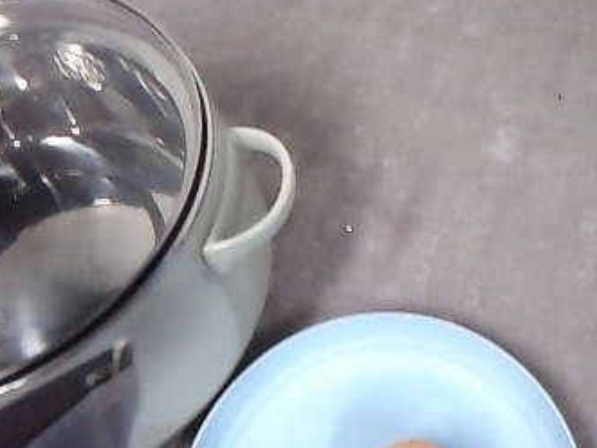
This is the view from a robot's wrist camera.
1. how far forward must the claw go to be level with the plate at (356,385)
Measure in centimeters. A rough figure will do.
26 centimeters
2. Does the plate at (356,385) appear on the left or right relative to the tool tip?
left
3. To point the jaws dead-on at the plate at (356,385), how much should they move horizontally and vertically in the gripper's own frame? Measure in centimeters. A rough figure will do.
1 centimeter left, then 18 centimeters down
